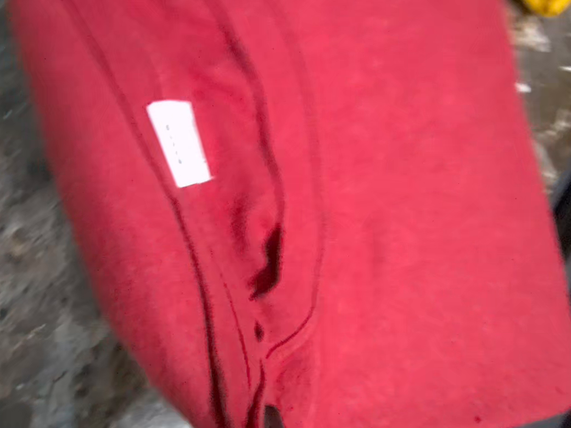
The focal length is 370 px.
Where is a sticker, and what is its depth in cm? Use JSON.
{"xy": [171, 114], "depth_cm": 11.9}
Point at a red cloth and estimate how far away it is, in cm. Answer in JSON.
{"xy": [343, 283], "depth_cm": 13.3}
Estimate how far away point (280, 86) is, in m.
0.13
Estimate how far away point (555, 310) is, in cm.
16.6
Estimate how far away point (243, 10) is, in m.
0.13
